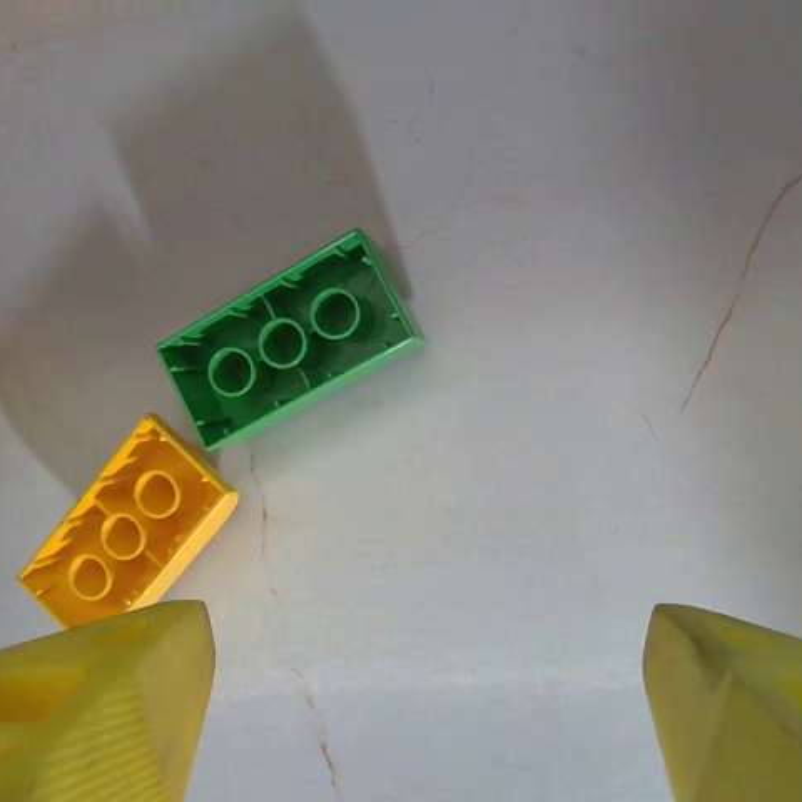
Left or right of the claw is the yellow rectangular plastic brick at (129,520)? left
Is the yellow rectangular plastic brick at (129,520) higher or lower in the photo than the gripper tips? higher
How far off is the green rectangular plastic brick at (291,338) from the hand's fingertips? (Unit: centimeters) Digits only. 10.1
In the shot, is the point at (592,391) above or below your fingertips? above
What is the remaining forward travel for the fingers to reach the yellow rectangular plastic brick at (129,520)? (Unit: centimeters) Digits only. 7.7
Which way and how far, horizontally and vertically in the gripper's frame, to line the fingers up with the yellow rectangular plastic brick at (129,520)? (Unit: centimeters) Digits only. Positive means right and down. -8.3, 3.9
